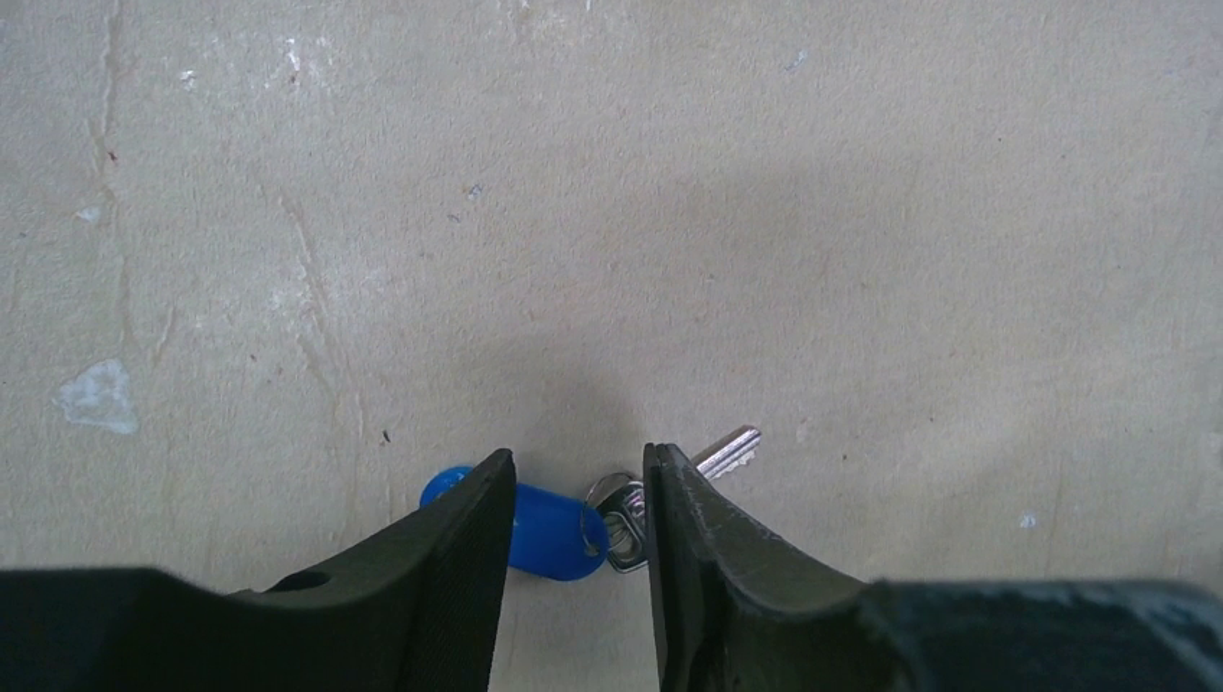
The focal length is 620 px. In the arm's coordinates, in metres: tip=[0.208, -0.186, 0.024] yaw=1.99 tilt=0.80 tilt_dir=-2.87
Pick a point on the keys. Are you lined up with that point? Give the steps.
Keys: at (613, 508)
Where the gripper would land if lowered vertically: (581, 441)
Offset right in the image: about 0.008 m
Offset up in the image: about -0.017 m
Image right, in the arm's axes = (cos(yaw), sin(yaw)) = (cos(1.99), sin(1.99)) = (-0.407, 0.913)
Image up, in the arm's axes = (-sin(yaw), cos(yaw)) = (-0.913, -0.407)
Move = offset right * image right + offset up * image up = 0.008 * (-0.407, 0.913) + (-0.017) * (-0.913, -0.407) = (0.012, 0.014) m
New position = tip + move = (0.208, -0.186) + (0.012, 0.014) = (0.220, -0.172) m
Distance to move = sqrt(0.012^2 + 0.014^2) = 0.018 m
Lined up (within 0.02 m)? 0.018 < 0.02, so yes
